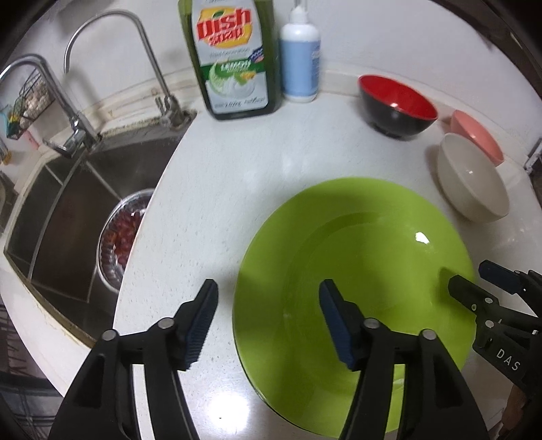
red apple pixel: Not in the image
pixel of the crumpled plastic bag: Not visible
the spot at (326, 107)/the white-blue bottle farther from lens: The spot at (326, 107)
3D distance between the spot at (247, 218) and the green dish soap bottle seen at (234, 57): 18.1 centimeters
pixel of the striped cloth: Not in the image
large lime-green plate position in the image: (356, 250)
